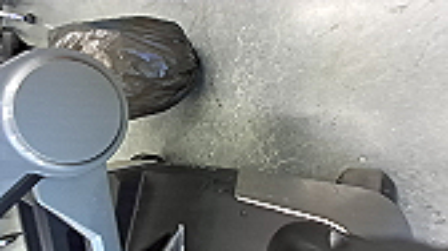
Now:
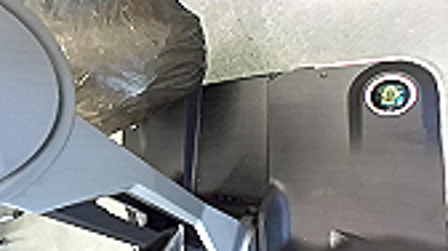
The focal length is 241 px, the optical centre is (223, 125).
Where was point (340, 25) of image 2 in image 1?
[312, 105]
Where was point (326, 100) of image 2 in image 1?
[242, 250]
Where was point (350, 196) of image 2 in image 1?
out of view
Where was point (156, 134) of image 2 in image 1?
hidden
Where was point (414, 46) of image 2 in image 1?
[399, 146]
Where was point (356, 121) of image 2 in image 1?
out of view
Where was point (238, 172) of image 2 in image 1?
out of view
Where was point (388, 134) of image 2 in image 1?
out of view
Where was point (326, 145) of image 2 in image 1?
out of view
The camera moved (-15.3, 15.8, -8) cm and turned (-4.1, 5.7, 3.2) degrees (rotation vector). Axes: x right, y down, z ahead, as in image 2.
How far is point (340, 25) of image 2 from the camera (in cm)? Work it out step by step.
In image 1: (312, 105)
Lens distortion: small
Corrected for the turn = (312, 105) rotated by (4.1, -5.7, -3.2) degrees = (285, 84)
Shift in y = 84 - 25 = 59 px
Pixels from centre = 84 - 125 = -41 px
Depth = (focal length * move down - pixels from centre * move ahead) / shift = (241 * 15.8 - (-41) * (-8)) / 59 = (3807.8 - 328) / 59 = 3479.8 / 59 = 59.0 cm
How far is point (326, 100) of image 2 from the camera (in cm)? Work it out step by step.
In image 1: (242, 250)
Lens distortion: small
Corrected for the turn = (242, 250) rotated by (4.1, -5.7, -3.2) degrees = (224, 228)
Shift in y = 228 - 100 = 128 px
Pixels from centre = 228 - 125 = 103 px
Depth = (focal length * move down - pixels from centre * move ahead) / shift = (241 * 15.8 - 103 * (-8)) / 128 = (3807.8 - (-824)) / 128 = 4631.8 / 128 = 36.2 cm
